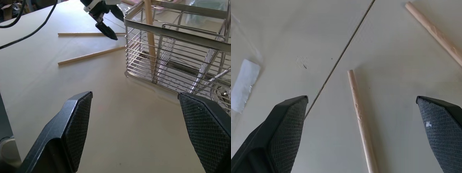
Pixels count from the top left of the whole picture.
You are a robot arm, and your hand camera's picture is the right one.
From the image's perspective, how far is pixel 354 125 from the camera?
123 millimetres

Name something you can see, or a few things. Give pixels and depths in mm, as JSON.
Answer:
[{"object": "stick", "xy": [361, 124], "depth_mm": 121}]

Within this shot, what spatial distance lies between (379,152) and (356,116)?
1.21 inches

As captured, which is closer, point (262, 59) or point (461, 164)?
point (461, 164)

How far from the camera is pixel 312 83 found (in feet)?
0.46

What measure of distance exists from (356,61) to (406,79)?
0.04 metres

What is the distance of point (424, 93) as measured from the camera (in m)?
0.11

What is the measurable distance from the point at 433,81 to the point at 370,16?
69mm

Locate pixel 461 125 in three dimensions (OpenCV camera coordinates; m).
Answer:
(0.046, 0.016, 0.063)

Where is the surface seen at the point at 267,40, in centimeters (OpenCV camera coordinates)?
(-7.8, -4.6, 15.9)

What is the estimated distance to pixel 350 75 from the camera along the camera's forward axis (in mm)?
128

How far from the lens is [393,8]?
12.3 cm

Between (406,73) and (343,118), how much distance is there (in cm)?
5.8

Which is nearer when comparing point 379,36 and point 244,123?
point 379,36

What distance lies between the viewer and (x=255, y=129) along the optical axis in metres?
0.07

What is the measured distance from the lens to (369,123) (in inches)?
4.72

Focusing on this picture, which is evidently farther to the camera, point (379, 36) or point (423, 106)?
point (379, 36)

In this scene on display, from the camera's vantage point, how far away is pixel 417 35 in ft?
0.38
